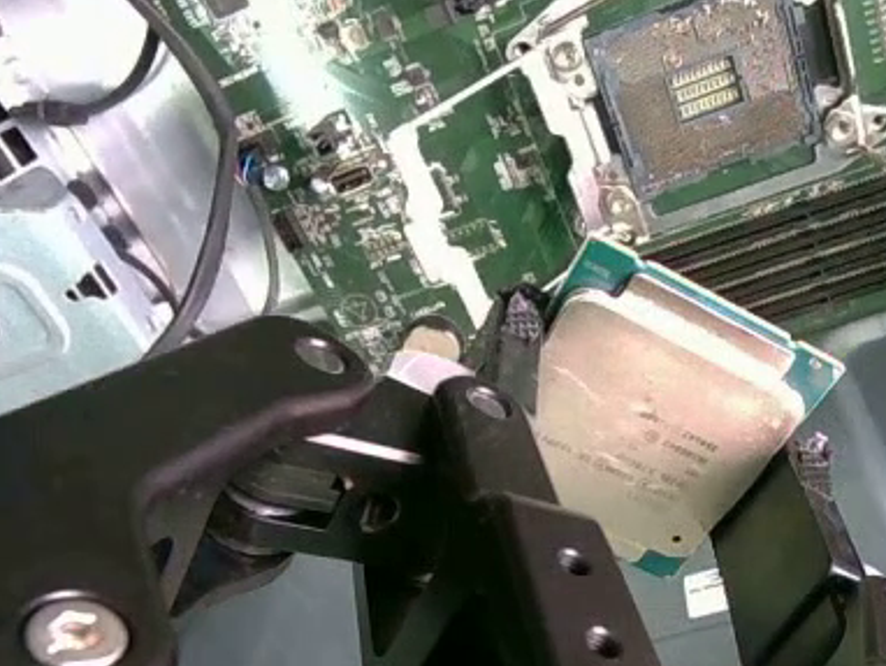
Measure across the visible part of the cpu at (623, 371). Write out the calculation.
True span ≈ 4.6 cm
Edge pixels: (548, 308), (755, 481)
Span in pixels = sqrt((755 - 548)^2 + (481 - 308)^2) = 270 px
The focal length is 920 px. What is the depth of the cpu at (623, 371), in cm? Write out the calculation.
Distance from the camera = focal length * true span / span in pixels = 920 * 4.6 / 270 = 15.7 cm
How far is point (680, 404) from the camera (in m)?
0.150
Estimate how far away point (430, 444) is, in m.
0.112
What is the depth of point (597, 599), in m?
0.086
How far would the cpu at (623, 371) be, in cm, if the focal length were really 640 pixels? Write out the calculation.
Distance from the camera = focal length * true span / span in pixels = 640 * 4.6 / 270 = 10.9 cm
